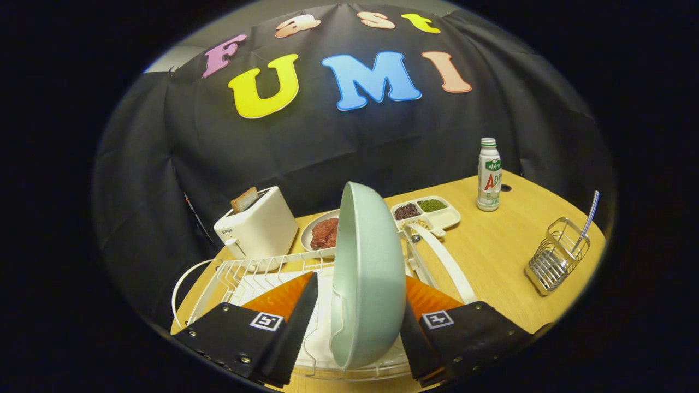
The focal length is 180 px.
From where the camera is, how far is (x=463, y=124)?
0.602 m

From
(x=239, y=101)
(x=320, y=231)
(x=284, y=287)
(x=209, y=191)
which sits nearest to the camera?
(x=284, y=287)

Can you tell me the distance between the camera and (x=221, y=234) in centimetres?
31.3

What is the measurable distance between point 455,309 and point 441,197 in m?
0.477

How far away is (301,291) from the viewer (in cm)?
10.6

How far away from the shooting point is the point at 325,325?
198 millimetres

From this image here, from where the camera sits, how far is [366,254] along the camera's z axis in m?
0.081

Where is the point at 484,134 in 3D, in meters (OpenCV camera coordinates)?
(0.608, -0.373, 0.608)

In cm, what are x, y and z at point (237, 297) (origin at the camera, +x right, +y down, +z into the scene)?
(-24.8, 22.8, 26.8)

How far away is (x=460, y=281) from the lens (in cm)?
10.4

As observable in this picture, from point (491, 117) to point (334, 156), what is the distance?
2.613 feet

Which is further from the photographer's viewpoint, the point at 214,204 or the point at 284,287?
the point at 214,204

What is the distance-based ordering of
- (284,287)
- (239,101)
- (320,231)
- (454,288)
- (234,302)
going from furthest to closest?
1. (239,101)
2. (320,231)
3. (234,302)
4. (454,288)
5. (284,287)

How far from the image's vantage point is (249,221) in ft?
1.029

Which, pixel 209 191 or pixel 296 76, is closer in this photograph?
pixel 296 76

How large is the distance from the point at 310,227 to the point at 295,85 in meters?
0.595

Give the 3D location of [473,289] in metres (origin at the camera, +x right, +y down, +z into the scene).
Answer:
(0.175, 0.144, 0.191)

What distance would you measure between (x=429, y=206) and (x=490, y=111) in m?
0.719

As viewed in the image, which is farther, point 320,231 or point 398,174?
point 398,174

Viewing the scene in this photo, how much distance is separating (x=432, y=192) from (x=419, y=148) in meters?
0.233

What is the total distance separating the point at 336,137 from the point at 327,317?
61.1 centimetres

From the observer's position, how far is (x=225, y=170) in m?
0.607

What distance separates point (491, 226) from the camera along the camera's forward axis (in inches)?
11.90
